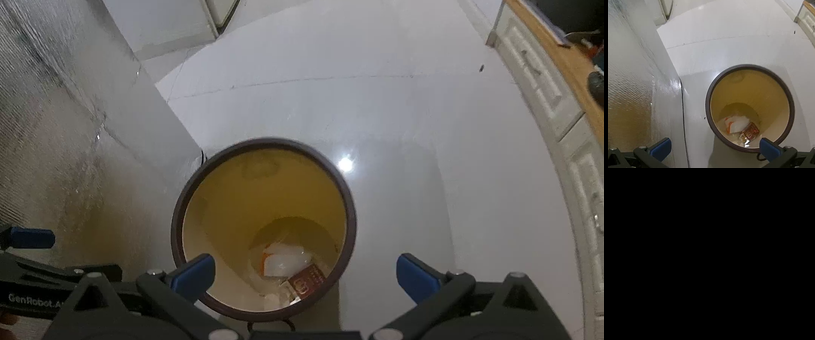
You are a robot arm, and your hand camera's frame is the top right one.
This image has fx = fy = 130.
Of the round trash bin located at x=791, y=103 and the small red packet located at x=751, y=131, the one with the larger depth is the small red packet.
The depth of the surface at x=614, y=74 is 0.132 m.
distance from the round trash bin located at x=791, y=103 to the small red packet located at x=751, y=131 is roughly 0.253 m
distance from the surface at x=722, y=154 to the surface at x=718, y=146 is roughly 0.044 m
Seen from the camera, the surface at x=804, y=155 lies at a depth of 0.070 m.
Between the surface at x=745, y=80 and the surface at x=668, y=6, the greater distance from the camera belongs to the surface at x=668, y=6.
